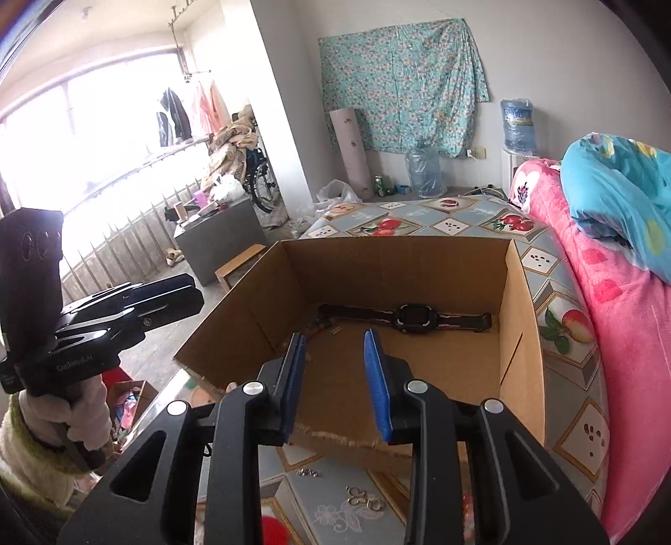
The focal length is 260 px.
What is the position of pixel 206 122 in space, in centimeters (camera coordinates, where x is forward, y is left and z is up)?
(194.6, 121.7, 149.3)

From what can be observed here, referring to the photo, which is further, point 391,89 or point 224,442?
point 391,89

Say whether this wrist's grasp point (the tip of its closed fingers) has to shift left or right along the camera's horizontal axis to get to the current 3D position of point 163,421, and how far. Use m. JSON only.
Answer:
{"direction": "left", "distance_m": 0.053}

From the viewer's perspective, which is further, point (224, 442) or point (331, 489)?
point (331, 489)

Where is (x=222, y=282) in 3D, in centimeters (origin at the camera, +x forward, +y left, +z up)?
(126.3, 57.0, -2.6)

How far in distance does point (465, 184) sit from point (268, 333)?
211.3 centimetres

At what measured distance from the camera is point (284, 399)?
7.7 cm

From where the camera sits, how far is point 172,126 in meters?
1.650

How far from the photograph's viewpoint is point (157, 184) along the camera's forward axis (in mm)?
2028

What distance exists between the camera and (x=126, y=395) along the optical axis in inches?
31.35

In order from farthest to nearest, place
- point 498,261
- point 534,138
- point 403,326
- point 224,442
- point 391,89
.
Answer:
point 391,89, point 534,138, point 403,326, point 498,261, point 224,442

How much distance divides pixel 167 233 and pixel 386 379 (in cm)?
273.9

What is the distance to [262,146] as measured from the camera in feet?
6.513

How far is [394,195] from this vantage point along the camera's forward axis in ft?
6.730

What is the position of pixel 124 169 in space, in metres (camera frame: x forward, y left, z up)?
(1.675, 1.957, 1.018)

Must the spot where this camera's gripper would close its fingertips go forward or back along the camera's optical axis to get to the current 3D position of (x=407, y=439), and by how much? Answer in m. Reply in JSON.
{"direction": "back", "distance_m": 0.063}

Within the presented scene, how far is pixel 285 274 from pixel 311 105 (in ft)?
6.448

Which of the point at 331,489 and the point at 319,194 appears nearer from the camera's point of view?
the point at 331,489

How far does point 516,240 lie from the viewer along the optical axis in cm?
38.4

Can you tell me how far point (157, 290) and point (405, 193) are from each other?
213.0cm

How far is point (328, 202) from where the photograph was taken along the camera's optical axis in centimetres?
174.1

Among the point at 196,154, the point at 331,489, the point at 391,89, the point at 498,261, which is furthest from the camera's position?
the point at 196,154

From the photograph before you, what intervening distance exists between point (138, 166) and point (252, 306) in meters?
2.544

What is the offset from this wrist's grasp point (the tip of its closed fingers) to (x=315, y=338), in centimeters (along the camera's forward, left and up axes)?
(21.2, 2.4, -4.6)

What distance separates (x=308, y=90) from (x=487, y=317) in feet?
7.017

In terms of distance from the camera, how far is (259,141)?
201.5 cm

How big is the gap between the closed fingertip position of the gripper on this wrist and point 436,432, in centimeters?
7.7
